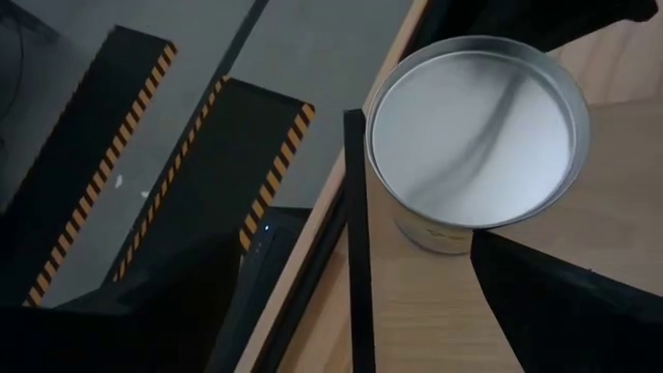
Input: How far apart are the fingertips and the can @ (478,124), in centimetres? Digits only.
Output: 5.5
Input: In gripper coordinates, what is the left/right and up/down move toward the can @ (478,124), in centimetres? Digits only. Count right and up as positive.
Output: 3.7, 3.8
